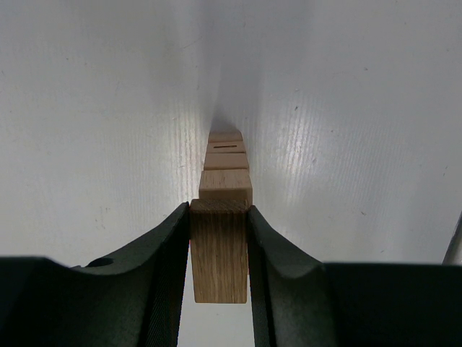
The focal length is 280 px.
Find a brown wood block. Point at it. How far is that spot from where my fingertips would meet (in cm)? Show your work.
Where the fingertips would meet: pixel (218, 209), depth ≈ 14.9 cm
Brown wood block: pixel (214, 136), depth ≈ 24.9 cm
Ahead = object depth − fingertip depth = 24.9 − 14.9 = 10.0 cm
Right of the fingertips ≈ -0.8 cm
Down from the fingertips ≈ -5.1 cm
Distance = √(ahead² + right² + down²) = √(10.0² + (-0.8)² + (-5.1)²) = 11.3 cm
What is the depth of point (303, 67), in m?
0.244
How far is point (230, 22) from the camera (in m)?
0.229
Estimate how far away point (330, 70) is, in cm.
24.5
